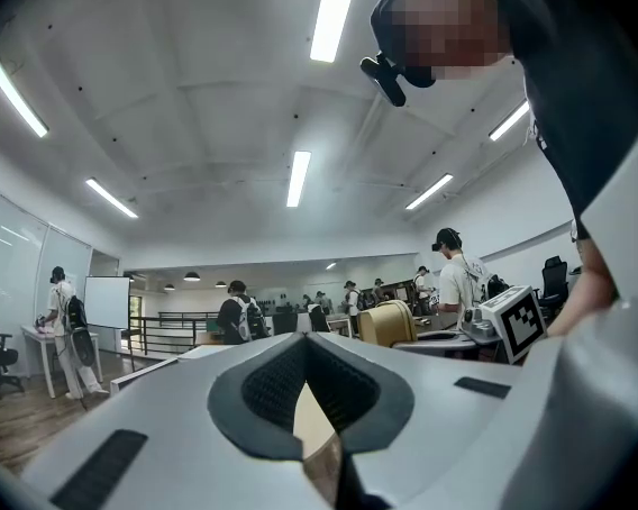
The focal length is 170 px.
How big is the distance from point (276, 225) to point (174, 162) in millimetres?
2582

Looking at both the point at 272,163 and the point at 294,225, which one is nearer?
the point at 272,163

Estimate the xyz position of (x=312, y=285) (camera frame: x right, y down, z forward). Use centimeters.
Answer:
(-21.1, 108.6, 589.0)

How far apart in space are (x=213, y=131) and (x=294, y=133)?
51.42 inches

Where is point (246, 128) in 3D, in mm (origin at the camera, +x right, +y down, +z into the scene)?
(-1095, -1967, 2110)

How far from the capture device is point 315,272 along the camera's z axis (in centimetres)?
607.5

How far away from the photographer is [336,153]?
110.76 inches

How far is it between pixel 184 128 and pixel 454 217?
20.101 ft

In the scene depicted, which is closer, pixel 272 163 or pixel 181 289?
pixel 272 163

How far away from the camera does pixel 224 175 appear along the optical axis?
9.629ft

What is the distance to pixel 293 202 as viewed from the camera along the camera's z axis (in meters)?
2.758

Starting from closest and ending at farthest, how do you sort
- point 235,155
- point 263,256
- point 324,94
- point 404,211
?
point 324,94 < point 235,155 < point 263,256 < point 404,211

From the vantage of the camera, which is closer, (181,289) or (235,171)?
(235,171)

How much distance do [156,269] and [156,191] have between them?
207.6 centimetres

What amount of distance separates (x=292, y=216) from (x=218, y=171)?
78.75 inches

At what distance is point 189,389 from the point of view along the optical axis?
0.189 feet

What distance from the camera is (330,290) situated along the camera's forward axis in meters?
6.066

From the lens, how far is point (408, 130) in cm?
232.2

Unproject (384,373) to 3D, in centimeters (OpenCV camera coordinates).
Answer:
(3.4, 6.0, 7.5)

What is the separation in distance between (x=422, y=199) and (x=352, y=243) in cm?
195.5

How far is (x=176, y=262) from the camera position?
3.155 meters

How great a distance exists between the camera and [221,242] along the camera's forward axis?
11.657 feet

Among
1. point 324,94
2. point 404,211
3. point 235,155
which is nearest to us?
point 324,94
